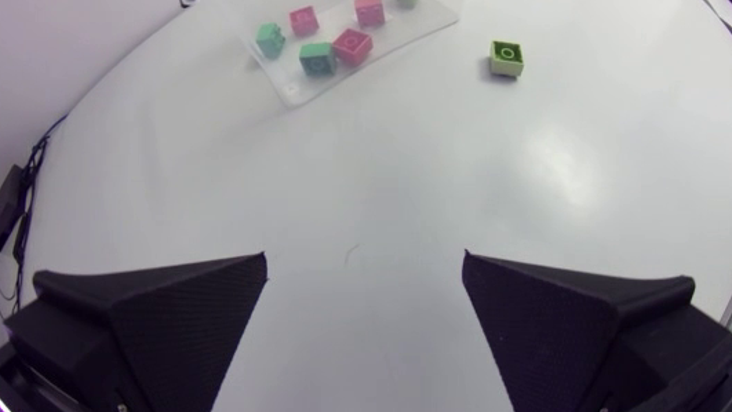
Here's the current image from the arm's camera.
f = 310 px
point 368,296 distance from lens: 0.23 m
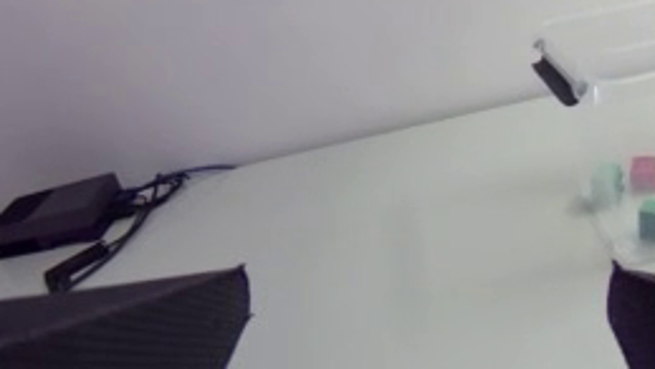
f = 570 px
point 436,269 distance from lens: 0.52 m
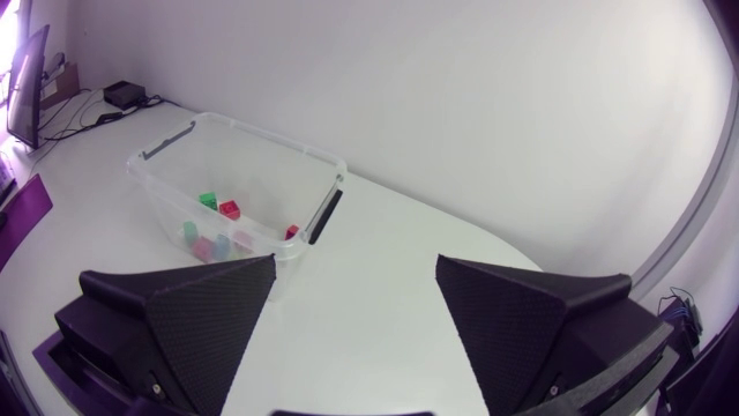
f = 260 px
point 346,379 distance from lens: 0.30 m
